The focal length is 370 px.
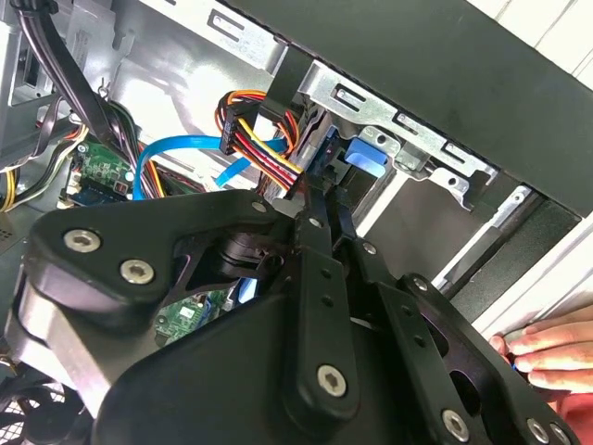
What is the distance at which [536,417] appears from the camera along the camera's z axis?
0.084m

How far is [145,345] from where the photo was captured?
0.229 ft

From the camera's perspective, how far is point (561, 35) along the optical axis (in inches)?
10.67

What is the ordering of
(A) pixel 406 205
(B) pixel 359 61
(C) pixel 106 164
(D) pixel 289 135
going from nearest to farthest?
(B) pixel 359 61
(D) pixel 289 135
(A) pixel 406 205
(C) pixel 106 164

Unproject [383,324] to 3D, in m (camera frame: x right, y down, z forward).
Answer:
(0.022, 0.027, 0.093)

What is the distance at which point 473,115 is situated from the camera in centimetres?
12.6

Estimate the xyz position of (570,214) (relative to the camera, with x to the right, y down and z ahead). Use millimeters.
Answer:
(108, -2, 142)

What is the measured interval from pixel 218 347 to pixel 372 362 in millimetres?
36

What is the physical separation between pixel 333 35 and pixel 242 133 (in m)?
0.059

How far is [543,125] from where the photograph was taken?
0.417 feet

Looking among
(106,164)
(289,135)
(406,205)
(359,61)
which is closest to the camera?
(359,61)

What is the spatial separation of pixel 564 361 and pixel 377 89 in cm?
36.7

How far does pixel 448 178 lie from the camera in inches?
6.04

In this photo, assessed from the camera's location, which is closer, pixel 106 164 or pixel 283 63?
pixel 283 63

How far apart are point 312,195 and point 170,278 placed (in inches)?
2.88

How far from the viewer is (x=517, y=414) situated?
0.269 feet

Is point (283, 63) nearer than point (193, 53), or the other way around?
point (283, 63)

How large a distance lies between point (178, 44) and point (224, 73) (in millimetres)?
40

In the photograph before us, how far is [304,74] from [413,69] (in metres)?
0.036

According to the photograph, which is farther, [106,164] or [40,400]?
[40,400]

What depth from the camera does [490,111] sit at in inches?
4.93

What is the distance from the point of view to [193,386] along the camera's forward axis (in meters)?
0.060

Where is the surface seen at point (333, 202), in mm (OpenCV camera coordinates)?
(16, -7, 151)
